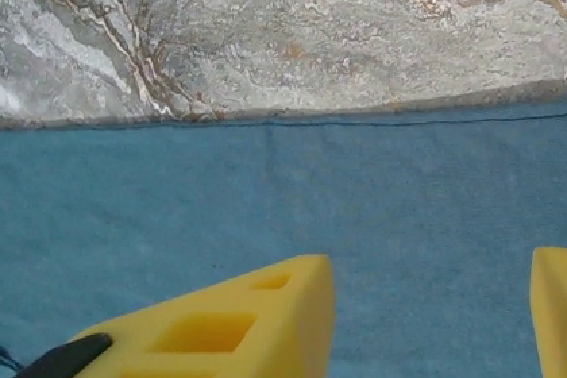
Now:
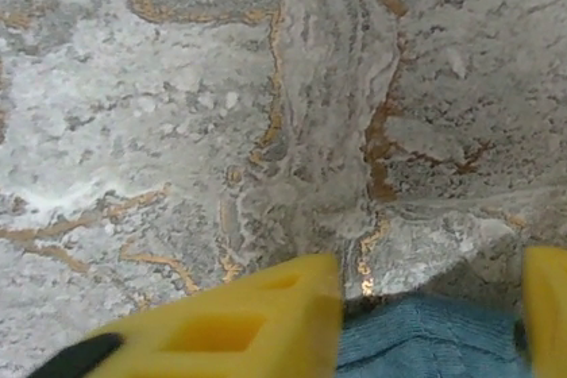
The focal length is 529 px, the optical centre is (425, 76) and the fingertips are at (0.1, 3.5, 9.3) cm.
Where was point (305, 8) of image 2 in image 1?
out of view
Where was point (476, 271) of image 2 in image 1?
out of view
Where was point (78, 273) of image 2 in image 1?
[563, 18]
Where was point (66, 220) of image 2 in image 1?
out of view
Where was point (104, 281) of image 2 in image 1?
out of view
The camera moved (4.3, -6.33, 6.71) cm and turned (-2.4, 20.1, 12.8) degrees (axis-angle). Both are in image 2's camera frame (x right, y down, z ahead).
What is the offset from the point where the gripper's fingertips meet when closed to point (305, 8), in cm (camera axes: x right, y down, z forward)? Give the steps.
Match in image 1: out of view, so can't triangulate
Estimated depth ~ 8.4 cm
Right of the camera = (x - centre x) * depth / focal length = (305 - 425) * 8.4 / 529 = -1.9 cm
Down from the camera = (y - centre y) * depth / focal length = (8 - 76) * 8.4 / 529 = -1.1 cm
From the fingertips = (right, down, depth) - fingertips = (-1.9, -1.1, 8.4) - (0.1, 3.5, 9.3) = (-2.0, -4.6, -0.9) cm
Between the fingers? no
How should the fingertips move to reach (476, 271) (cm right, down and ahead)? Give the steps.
Match in image 1: out of view, so can't triangulate
Estimated depth ~ 9.4 cm
Right of the camera = (x - centre x) * depth / focal length = (476 - 425) * 9.4 / 529 = 0.9 cm
Down from the camera = (y - centre y) * depth / focal length = (271 - 76) * 9.4 / 529 = 3.5 cm
From the fingertips = (right, down, depth) - fingertips = (0.9, 3.5, 9.4) - (0.1, 3.5, 9.3) = (0.8, 0.0, 0.1) cm
Between the fingers? yes
